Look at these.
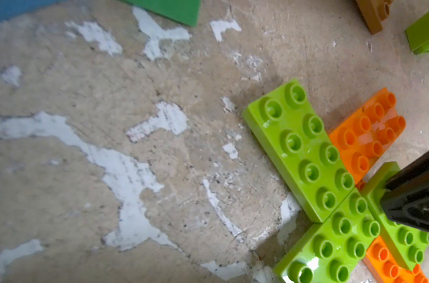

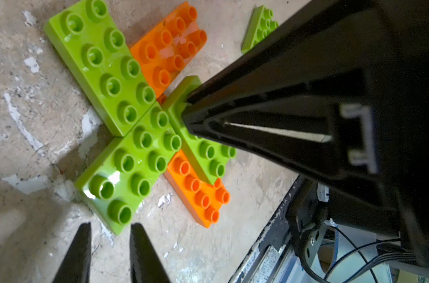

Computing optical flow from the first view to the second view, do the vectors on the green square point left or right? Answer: left
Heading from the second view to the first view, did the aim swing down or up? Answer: up
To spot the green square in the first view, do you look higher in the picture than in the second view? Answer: no
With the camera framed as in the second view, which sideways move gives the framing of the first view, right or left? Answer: left
